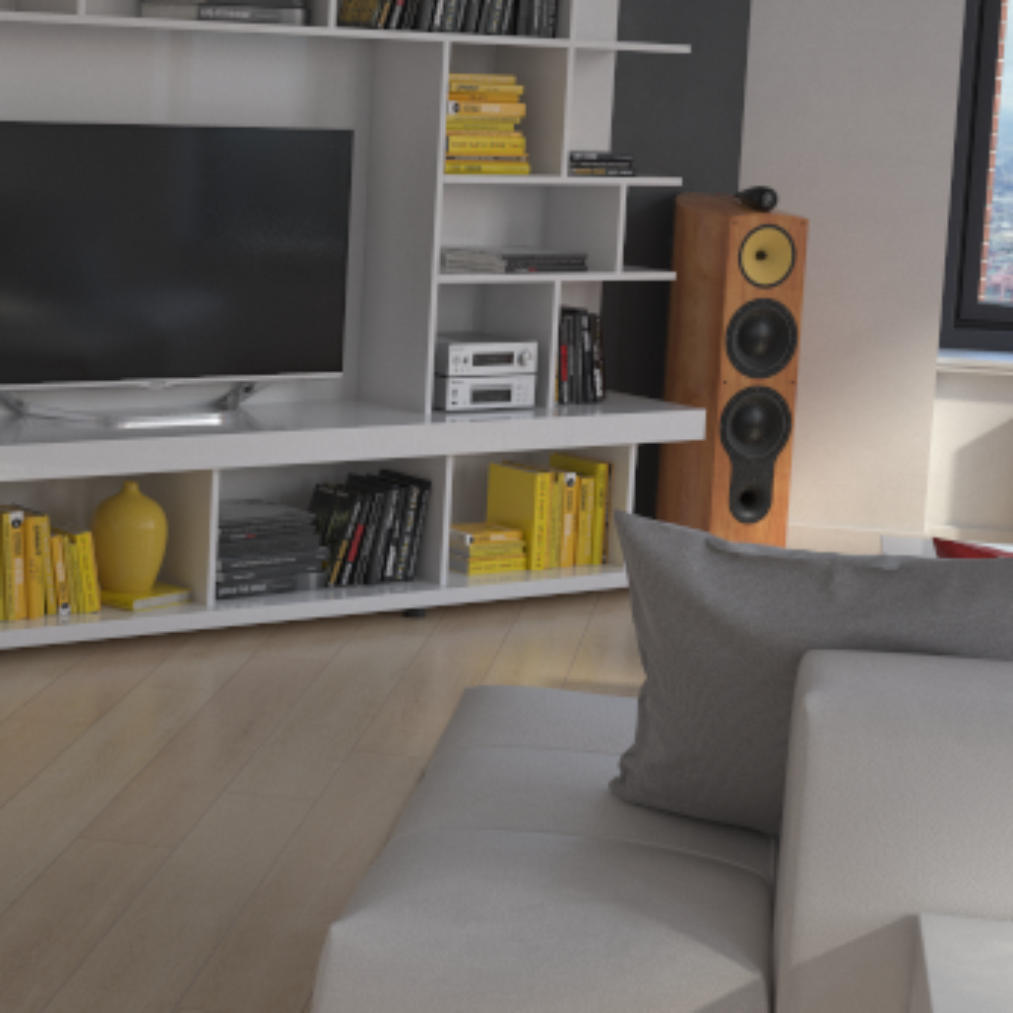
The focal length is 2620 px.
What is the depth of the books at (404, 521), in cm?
668.0
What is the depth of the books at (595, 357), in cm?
701.0
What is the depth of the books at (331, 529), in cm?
655.8
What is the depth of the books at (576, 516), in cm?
700.7
